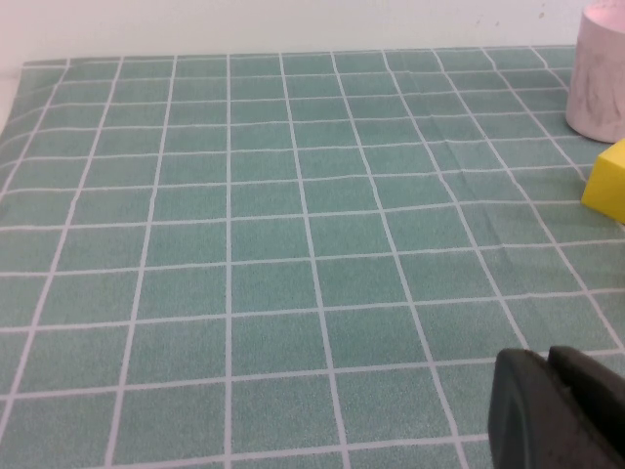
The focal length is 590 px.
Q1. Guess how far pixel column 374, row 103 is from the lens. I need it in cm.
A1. 49.9

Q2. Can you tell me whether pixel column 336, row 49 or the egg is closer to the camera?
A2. not in frame

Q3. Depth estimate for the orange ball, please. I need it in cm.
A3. not visible

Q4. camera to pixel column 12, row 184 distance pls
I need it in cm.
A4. 39.8

